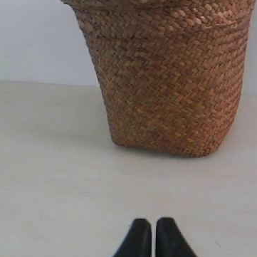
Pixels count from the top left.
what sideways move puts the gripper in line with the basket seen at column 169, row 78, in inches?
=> Right 0.7 in.
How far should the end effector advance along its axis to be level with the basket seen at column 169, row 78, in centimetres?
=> 30.7 cm.
